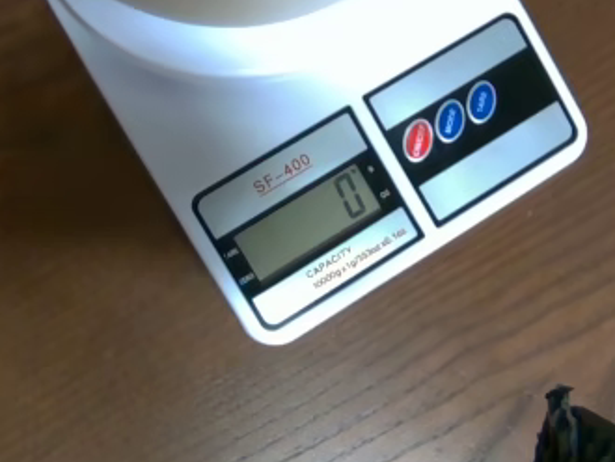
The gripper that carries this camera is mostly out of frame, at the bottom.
Operator: How long is a straight line from the fingertips to the scale at (341, 129) (inches)? Just the number.
Robot: 5.6
Operator: Looking down the gripper's axis, how far ahead of the tips is the display at (338, 205) (inches)? Just the number.
Robot: 5.0
Operator: hmm, the display at (338, 205)... left of my hand or right?
Robot: right
